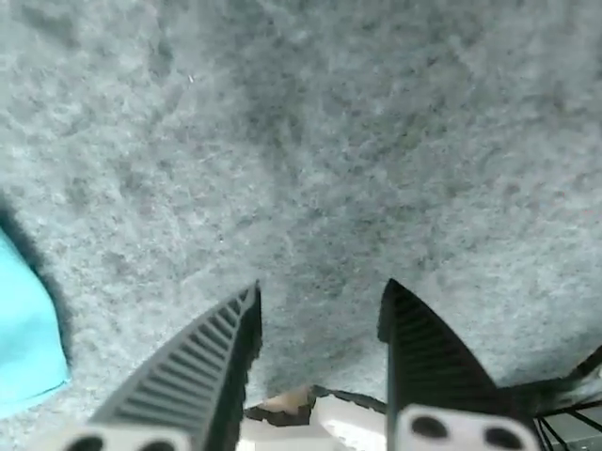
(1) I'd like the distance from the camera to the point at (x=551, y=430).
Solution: Maybe 0.268 meters.
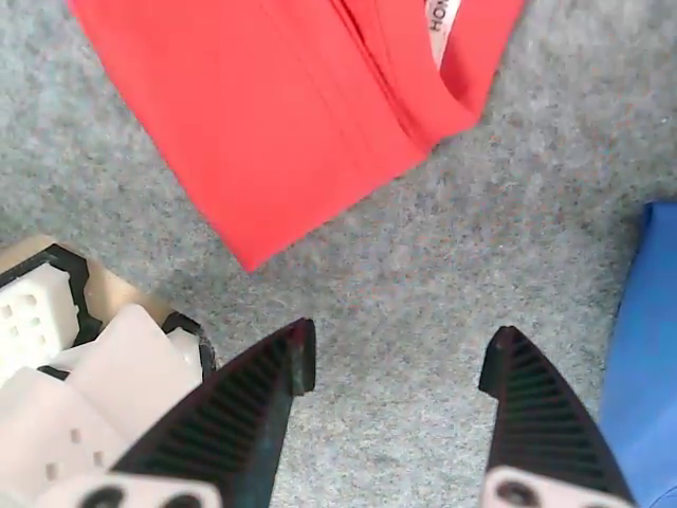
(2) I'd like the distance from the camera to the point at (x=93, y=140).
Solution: Maybe 0.166 meters.
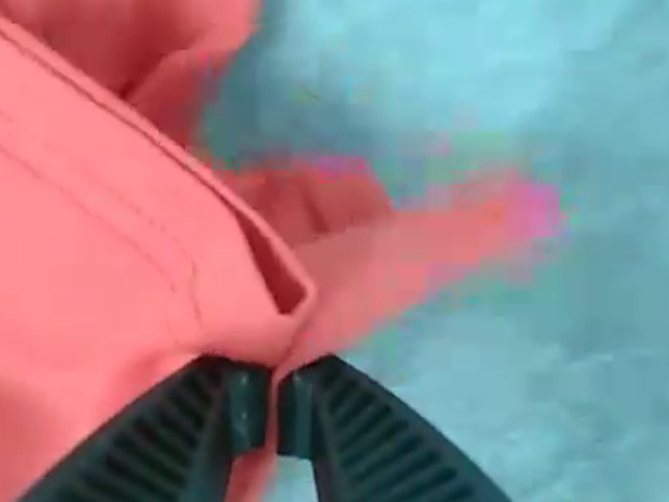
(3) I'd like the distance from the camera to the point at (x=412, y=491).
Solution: Maybe 0.096 meters.
